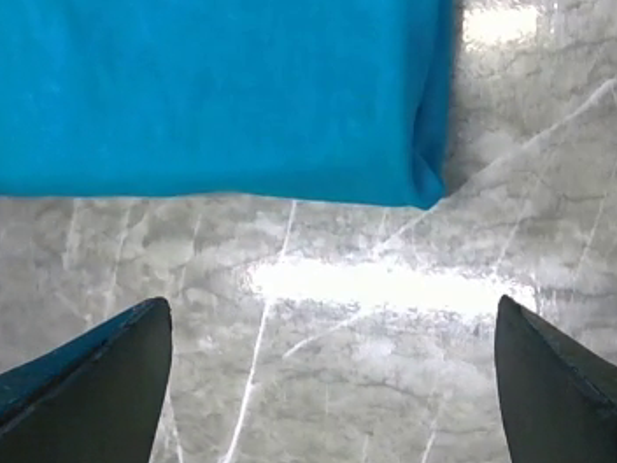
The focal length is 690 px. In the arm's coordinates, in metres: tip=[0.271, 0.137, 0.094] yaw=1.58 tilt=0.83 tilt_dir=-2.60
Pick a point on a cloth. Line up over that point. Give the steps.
Cloth: pixel (190, 2)
Where the gripper would land: (465, 247)
Error right in the image ≈ -0.094 m
Error up in the image ≈ 0.079 m
Image right, in the arm's axes = (cos(yaw), sin(yaw)) = (cos(1.58), sin(1.58)) = (-0.009, 1.000)
Image up, in the arm's axes = (-sin(yaw), cos(yaw)) = (-1.000, -0.009)
Move = error right * image right + error up * image up = -0.094 * (-0.009, 1.000) + 0.079 * (-1.000, -0.009) = (-0.078, -0.095) m
Target = tip + move = (0.271, 0.137) + (-0.078, -0.095) = (0.193, 0.042) m
Length of the move = sqrt((-0.078)^2 + (-0.095)^2) = 0.123 m
Lined up to begin with (within 0.02 m)? 0.123 >= 0.02, so no
